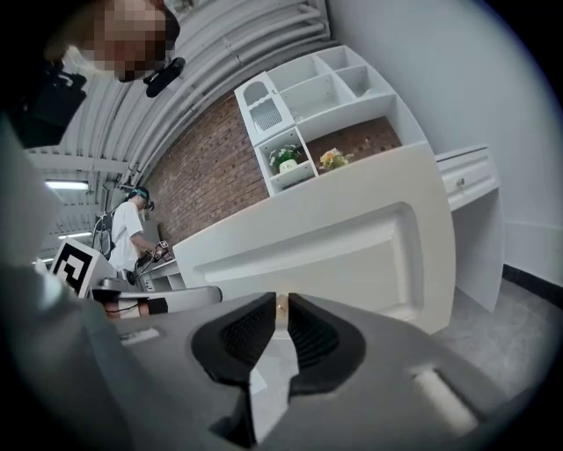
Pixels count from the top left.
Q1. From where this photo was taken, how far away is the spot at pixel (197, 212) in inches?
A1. about 55.1 inches

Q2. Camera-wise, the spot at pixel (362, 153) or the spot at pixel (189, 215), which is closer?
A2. the spot at pixel (362, 153)

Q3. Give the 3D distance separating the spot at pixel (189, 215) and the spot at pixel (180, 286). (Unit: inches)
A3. about 37.4 inches

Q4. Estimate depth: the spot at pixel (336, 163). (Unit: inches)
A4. about 26.5 inches

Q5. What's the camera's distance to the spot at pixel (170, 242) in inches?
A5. about 65.4 inches

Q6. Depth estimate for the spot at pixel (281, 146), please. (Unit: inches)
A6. about 32.4 inches

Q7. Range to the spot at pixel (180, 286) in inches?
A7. about 31.8 inches

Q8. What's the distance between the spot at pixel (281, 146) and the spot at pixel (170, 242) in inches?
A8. about 81.0 inches

